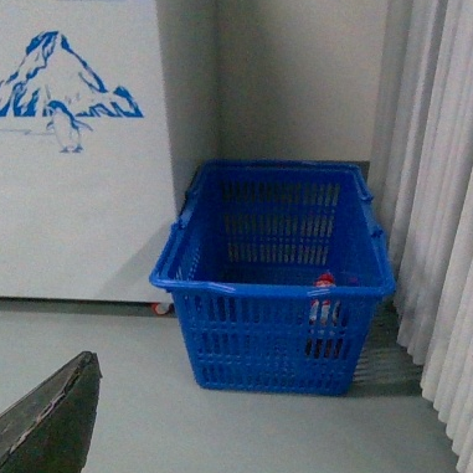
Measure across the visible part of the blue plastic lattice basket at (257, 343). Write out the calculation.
Real size ≈ 32.3 cm
Edges: (150, 278), (392, 278)
Size in the image = 392 - 150 = 242 px
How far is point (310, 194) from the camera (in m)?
1.000
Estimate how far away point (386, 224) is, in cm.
93.6
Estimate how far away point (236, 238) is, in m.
1.056
